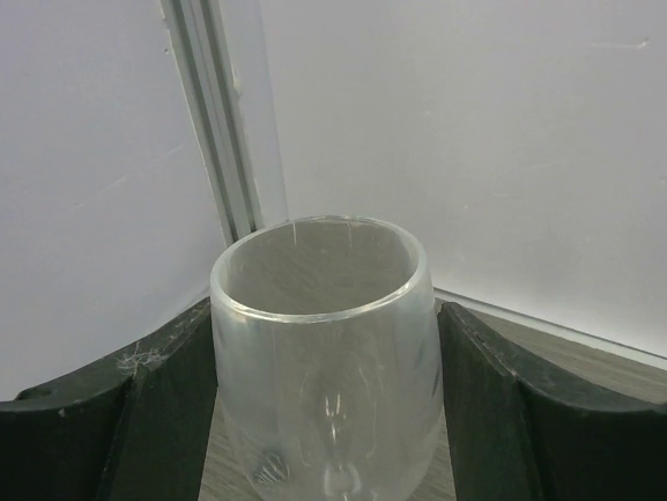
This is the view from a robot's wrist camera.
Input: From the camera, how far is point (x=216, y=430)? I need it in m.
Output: roughly 0.280m
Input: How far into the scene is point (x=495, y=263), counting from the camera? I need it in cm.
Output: roughly 34.4cm
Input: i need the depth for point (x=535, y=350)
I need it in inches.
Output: roughly 12.2in
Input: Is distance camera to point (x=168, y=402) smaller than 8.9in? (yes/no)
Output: yes
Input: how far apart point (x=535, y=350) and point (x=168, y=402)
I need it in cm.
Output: roughly 27.8cm
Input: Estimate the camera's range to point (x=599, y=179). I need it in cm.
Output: roughly 27.4cm
